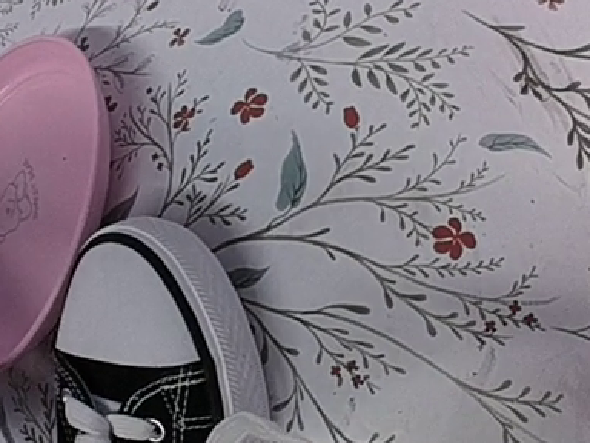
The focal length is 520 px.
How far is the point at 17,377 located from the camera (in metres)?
0.25

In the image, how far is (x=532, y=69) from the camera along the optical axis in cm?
17.1

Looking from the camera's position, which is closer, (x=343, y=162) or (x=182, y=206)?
(x=343, y=162)

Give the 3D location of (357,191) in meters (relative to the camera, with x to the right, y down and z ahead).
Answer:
(0.023, -0.011, 0.190)

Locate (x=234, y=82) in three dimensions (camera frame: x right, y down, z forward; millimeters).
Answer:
(-27, -62, 229)

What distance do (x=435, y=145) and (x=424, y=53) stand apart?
1.55 inches

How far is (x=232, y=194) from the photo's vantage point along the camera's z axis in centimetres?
21.4

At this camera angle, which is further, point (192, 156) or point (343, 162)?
point (192, 156)

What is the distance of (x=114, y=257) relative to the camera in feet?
0.59

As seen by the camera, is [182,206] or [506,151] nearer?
[506,151]

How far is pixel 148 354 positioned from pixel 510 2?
18.6 centimetres

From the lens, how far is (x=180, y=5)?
0.26 metres

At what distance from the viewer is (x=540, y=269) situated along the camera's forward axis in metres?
0.15

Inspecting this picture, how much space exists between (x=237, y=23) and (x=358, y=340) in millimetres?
157

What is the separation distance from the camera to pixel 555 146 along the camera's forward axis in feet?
0.53

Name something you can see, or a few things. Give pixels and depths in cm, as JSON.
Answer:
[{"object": "pink plate", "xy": [0, 208], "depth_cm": 28.0}]

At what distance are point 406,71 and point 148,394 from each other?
5.90 inches

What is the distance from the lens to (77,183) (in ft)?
0.83
